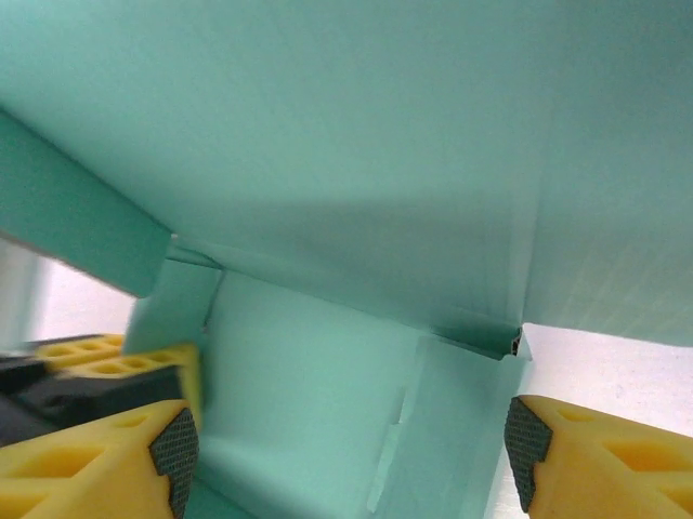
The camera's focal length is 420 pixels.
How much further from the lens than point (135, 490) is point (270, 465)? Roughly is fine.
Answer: Relative to the camera, point (270, 465) is deeper than point (135, 490) by 4 in.
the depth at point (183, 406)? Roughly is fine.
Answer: Along the camera's viewing axis, point (183, 406) is 3 in out.
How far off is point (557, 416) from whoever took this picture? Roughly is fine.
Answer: The distance from the camera to point (557, 416) comes out to 3 in.
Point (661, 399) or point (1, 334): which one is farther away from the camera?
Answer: Of point (661, 399) and point (1, 334), the one sitting further away is point (1, 334).
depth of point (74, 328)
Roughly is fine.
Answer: The camera depth at point (74, 328) is 10 in.
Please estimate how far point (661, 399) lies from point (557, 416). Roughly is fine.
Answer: Point (557, 416) lies at a distance from point (661, 399) of about 3 in.
